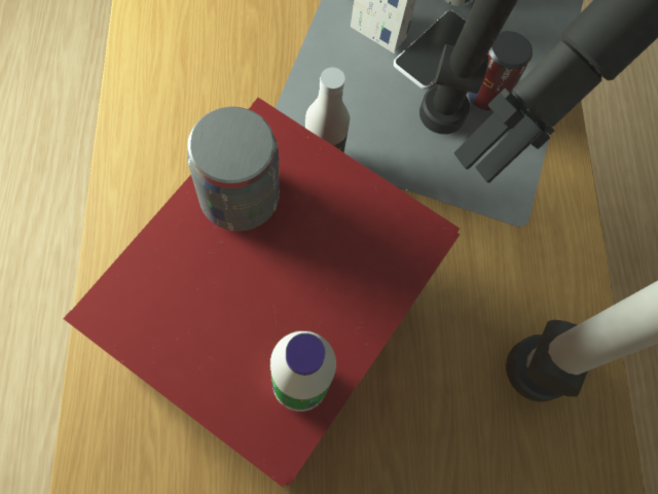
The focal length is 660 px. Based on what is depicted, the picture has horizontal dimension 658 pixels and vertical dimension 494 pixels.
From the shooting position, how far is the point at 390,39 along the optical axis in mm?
1074

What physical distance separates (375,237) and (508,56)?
1.429 ft

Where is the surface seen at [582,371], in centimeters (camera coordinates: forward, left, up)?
(78.5, -30.0, -14.7)

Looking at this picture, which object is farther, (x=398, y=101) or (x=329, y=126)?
(x=398, y=101)

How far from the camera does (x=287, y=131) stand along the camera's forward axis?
2.387 ft

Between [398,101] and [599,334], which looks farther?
[398,101]

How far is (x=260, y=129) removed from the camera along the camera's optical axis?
0.596 meters

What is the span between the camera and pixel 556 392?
0.854 m

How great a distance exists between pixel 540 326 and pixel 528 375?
12.5cm

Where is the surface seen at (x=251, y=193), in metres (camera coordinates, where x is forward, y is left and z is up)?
(0.601, 0.071, 0.049)

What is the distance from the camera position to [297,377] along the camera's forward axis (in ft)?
1.660

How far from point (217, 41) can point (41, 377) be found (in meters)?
1.005

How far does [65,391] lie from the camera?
878 millimetres

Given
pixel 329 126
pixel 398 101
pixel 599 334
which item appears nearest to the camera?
pixel 599 334

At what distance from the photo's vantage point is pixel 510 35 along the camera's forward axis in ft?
3.198

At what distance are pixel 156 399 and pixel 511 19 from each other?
0.849 m

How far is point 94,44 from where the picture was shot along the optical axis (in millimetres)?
1963

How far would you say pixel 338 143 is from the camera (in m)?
0.904

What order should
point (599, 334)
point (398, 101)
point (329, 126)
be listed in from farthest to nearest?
point (398, 101) → point (329, 126) → point (599, 334)

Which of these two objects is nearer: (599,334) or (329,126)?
(599,334)

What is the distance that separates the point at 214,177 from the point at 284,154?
155 millimetres

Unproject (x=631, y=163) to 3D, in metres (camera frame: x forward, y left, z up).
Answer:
(1.941, -0.884, 0.245)

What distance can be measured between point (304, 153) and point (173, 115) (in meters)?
0.396
